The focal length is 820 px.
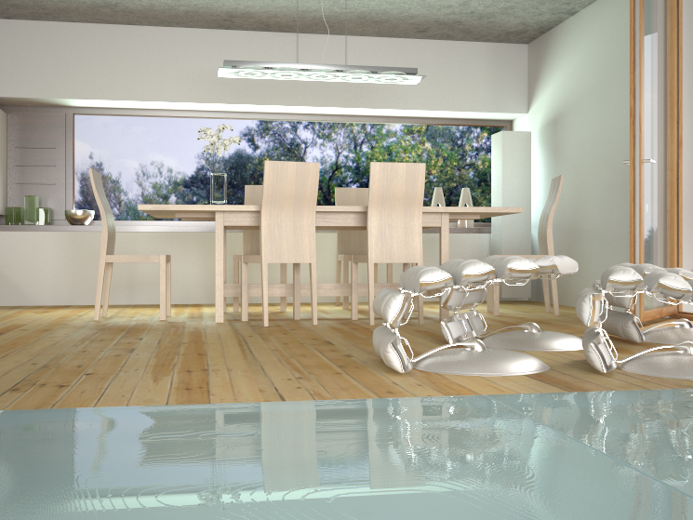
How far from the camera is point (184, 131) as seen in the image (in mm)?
7722

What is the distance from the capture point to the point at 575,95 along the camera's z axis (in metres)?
6.88

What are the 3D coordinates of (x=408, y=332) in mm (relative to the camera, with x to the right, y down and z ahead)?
(353, 410, 4668)

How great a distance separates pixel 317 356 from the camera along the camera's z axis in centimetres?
357

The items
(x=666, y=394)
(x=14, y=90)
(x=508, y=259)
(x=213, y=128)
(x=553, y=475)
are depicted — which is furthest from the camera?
(x=213, y=128)

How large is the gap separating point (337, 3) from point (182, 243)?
246cm

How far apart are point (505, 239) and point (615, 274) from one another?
4.43 metres

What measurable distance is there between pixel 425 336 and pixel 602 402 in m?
2.02

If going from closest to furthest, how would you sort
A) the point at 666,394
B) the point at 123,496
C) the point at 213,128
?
the point at 123,496
the point at 666,394
the point at 213,128

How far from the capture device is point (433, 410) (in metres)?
2.34

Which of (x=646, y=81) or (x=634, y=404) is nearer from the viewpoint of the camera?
(x=634, y=404)

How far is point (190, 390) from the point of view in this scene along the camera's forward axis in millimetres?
2696

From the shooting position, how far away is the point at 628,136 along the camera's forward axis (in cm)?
604

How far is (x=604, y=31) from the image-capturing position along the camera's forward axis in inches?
252

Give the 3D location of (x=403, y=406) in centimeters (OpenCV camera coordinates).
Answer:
(16, 43, 240)

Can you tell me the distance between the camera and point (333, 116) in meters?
7.94

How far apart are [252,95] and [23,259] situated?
8.02ft

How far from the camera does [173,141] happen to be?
25.3 feet

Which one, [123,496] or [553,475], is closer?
[123,496]

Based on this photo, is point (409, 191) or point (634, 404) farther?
point (409, 191)

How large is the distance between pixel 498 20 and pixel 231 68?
2590 mm

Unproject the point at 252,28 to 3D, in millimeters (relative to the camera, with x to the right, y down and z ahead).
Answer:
(-835, -2059, 7315)

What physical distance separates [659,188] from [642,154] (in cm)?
52
